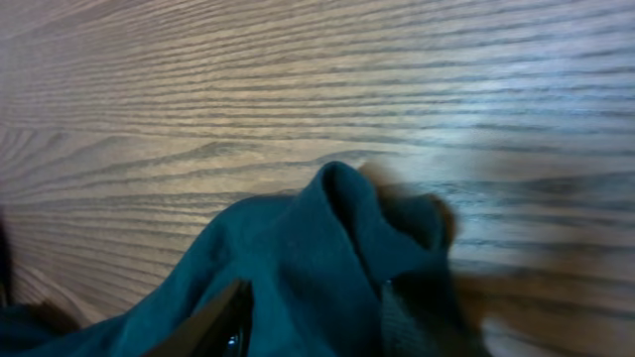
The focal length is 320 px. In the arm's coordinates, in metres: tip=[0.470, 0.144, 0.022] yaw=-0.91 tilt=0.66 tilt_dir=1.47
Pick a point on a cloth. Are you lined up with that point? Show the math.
Cloth: pixel (320, 247)
Where the gripper would land if lowered vertically: (335, 282)
Gap right in the image ≈ -0.006 m
Gap up in the image ≈ 0.011 m
Image right, in the arm's axes = (cos(yaw), sin(yaw)) = (cos(-0.91), sin(-0.91)) = (0.614, -0.790)
Image up, in the arm's axes = (-sin(yaw), cos(yaw)) = (0.790, 0.614)
Move = gap right × image right + gap up × image up = -0.006 × (0.614, -0.790) + 0.011 × (0.790, 0.614) = (0.005, 0.011) m
Target = tip + move = (0.470, 0.144) + (0.005, 0.011) = (0.475, 0.155) m
Length of the move = √(0.005² + 0.011²) = 0.012 m
Lined up (within 0.02 m)? 0.012 < 0.02, so yes
